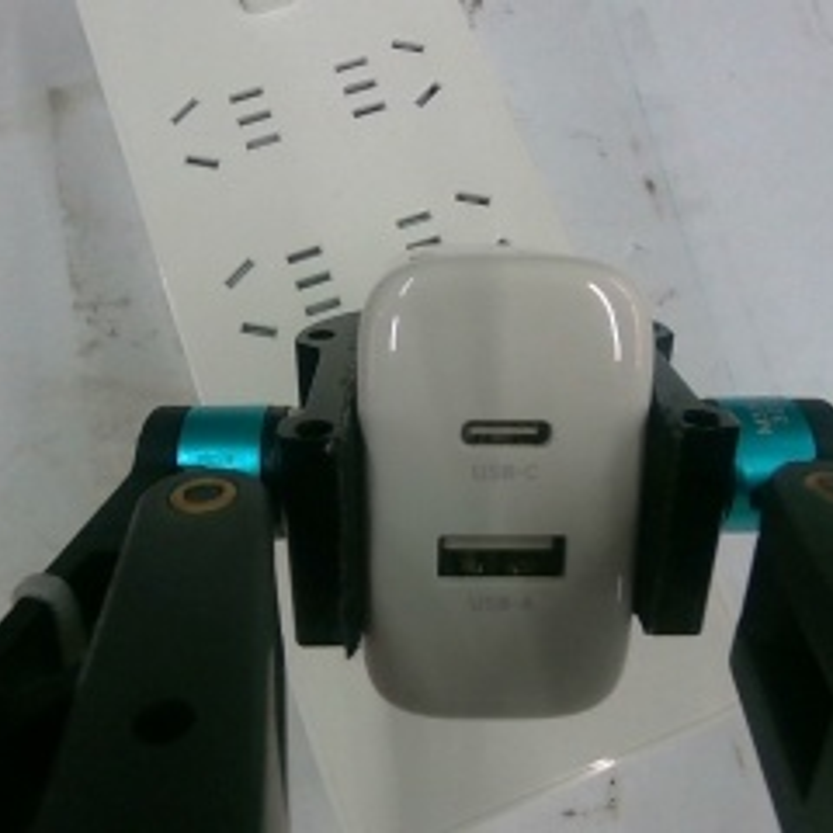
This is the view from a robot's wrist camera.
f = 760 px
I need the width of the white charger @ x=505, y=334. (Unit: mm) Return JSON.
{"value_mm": 33}
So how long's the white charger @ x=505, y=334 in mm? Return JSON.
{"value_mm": 59}
